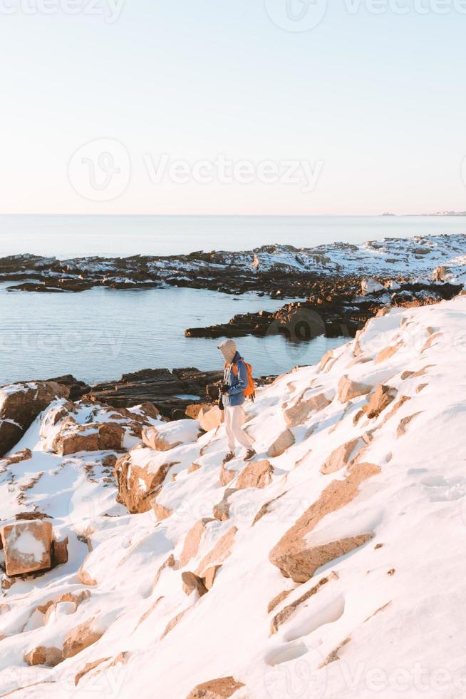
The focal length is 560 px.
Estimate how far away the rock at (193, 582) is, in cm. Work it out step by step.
Edges: (182, 588), (207, 588)
Actual size ≈ 27.4 cm
Size in the image = 207 - 182 = 25 px
Distance from the camera = focal length * actual size / size in the image = 560 * 27.4 / 25 = 613.8 cm
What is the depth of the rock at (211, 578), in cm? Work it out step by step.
Edges: (219, 564), (207, 590)
Actual size ≈ 31.2 cm
Size in the image = sqrt((219 - 207)^2 + (590 - 564)^2) = 29 px
Distance from the camera = focal length * actual size / size in the image = 560 * 31.2 / 29 = 602.5 cm
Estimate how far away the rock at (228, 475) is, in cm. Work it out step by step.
Edges: (224, 465), (224, 486)
Actual size ≈ 34.6 cm
Size in the image = 486 - 465 = 21 px
Distance from the camera = focal length * actual size / size in the image = 560 * 34.6 / 21 = 922.7 cm
